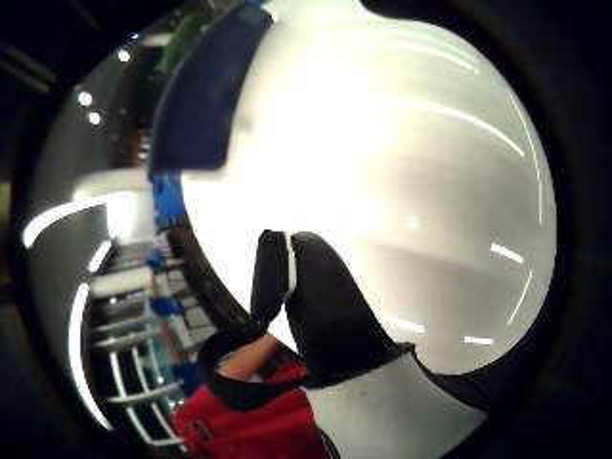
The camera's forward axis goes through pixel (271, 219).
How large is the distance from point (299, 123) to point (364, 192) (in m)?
0.09

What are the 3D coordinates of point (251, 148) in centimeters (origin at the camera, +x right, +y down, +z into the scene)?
(-2.5, -8.6, 16.6)

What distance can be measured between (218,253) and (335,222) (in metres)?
0.20

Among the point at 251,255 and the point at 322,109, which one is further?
the point at 251,255

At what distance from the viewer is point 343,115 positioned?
3.75 inches

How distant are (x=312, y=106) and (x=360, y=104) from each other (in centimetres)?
4.3

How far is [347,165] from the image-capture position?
10.1 centimetres

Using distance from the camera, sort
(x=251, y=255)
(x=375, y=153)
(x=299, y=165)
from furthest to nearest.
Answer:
(x=251, y=255), (x=299, y=165), (x=375, y=153)

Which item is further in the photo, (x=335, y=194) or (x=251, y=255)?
(x=251, y=255)

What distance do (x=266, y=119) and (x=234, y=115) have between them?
0.213 ft

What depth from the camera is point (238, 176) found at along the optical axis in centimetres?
18.7

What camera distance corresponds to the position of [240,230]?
0.643 ft

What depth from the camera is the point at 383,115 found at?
0.247 feet

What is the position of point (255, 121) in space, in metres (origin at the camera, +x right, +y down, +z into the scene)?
(-0.020, -0.120, 0.158)

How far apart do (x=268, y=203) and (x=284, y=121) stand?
3.44 inches

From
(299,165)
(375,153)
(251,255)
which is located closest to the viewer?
(375,153)

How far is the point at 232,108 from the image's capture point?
16.6 centimetres

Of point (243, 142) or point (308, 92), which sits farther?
point (243, 142)

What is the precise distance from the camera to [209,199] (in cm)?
24.8

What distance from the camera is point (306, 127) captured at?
11.7 centimetres

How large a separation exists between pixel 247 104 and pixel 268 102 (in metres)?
0.04

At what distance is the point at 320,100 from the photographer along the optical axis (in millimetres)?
105

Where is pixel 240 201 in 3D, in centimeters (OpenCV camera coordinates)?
(-4.2, -2.4, 18.9)
